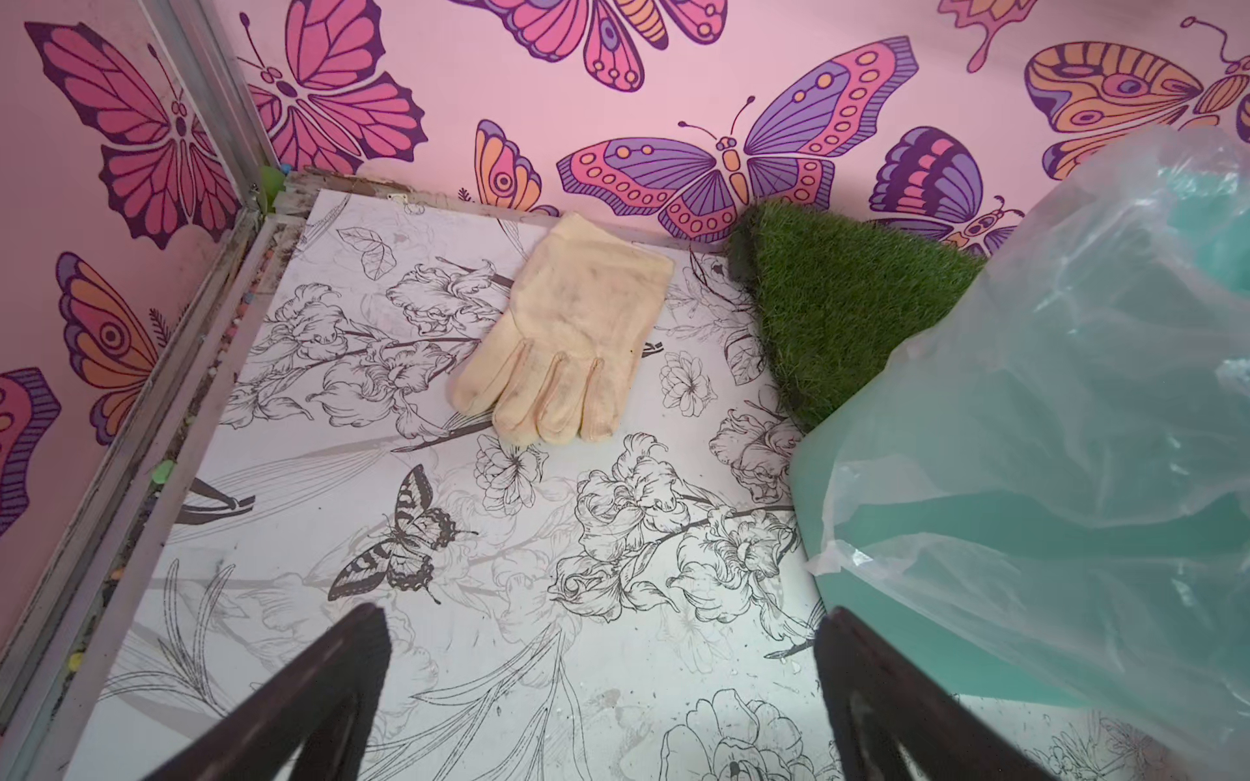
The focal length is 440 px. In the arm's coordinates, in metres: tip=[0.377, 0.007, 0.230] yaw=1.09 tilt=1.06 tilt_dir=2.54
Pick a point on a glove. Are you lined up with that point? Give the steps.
Glove: pixel (569, 330)
Going straight down, the gripper lands at: (529, 671)
Offset right in the picture ≈ 0.011 m
Offset up in the picture ≈ 0.244 m
Picture right, in the arm's axes = (cos(yaw), sin(yaw)) = (cos(1.09), sin(1.09)) = (0.462, 0.887)
Picture up, in the arm's axes = (-sin(yaw), cos(yaw)) = (-0.887, 0.462)
Move = offset right × picture right + offset up × picture up = 0.011 × (0.462, 0.887) + 0.244 × (-0.887, 0.462) = (-0.211, 0.122) m
Target = tip + move = (0.377, 0.007) + (-0.211, 0.122) = (0.166, 0.129) m
Length of the move = √((-0.211)² + 0.122²) = 0.244 m
Lined up (within 0.02 m)? 0.244 ≥ 0.02, so no
